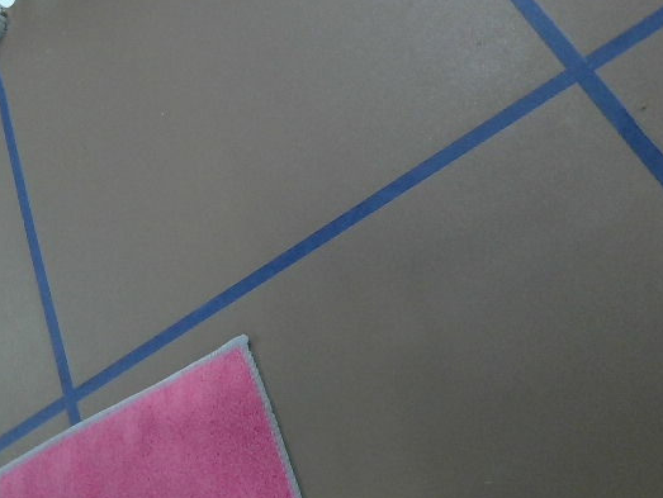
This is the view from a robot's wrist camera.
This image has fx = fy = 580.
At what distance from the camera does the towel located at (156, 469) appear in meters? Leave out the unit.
0.372
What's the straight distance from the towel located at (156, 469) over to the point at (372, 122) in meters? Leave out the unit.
0.260
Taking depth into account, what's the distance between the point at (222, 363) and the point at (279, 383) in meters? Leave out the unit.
0.042
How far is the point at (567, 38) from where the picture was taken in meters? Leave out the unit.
0.330
